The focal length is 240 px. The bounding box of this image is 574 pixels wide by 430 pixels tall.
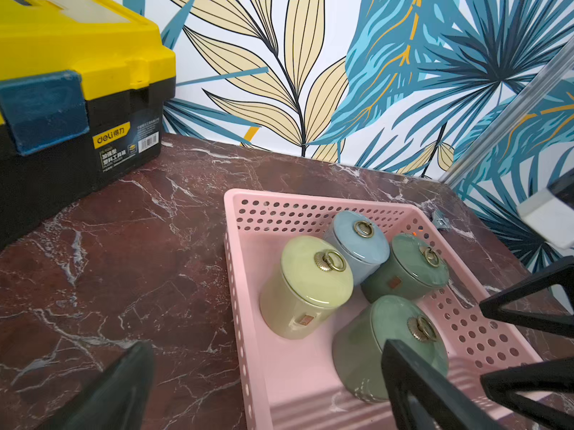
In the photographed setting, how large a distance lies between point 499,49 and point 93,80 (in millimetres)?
800

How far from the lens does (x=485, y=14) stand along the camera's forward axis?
20.61 inches

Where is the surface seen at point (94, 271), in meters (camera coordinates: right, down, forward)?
(-0.211, 0.058, 0.247)

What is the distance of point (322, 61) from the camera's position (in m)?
0.48

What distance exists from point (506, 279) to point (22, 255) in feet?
2.69

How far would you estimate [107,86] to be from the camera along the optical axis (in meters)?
0.24

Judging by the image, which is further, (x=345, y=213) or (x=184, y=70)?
(x=184, y=70)

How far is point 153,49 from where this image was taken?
11.20 inches

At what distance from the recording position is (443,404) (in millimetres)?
68

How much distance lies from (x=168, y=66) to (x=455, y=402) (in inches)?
15.18

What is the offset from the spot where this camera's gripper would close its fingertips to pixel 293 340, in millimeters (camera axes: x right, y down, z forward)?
(15, 88, 189)

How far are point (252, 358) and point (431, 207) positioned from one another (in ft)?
2.06

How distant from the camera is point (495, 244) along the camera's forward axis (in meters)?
0.65

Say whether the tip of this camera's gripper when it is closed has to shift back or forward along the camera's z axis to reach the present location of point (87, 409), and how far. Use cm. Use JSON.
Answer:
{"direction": "back", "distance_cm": 3.7}

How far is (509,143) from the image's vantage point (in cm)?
72.3

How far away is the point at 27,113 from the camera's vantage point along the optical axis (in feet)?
0.59

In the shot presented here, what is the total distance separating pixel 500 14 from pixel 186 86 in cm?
65.6

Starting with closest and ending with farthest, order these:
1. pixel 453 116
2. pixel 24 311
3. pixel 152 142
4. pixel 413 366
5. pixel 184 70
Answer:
pixel 413 366 < pixel 24 311 < pixel 152 142 < pixel 184 70 < pixel 453 116

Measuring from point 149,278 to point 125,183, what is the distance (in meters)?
0.15

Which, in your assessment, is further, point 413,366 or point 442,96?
point 442,96

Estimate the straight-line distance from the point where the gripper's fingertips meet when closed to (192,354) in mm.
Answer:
184

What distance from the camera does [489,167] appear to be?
760 millimetres

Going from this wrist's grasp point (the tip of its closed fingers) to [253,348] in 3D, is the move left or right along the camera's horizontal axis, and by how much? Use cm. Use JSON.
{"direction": "left", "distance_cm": 1.9}

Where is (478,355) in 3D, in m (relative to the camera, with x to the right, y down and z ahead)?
(0.251, 0.174, 0.343)

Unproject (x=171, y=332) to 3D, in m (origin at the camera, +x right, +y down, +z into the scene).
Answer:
(-0.120, 0.114, 0.240)

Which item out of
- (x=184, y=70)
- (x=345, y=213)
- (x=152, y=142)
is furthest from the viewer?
(x=184, y=70)
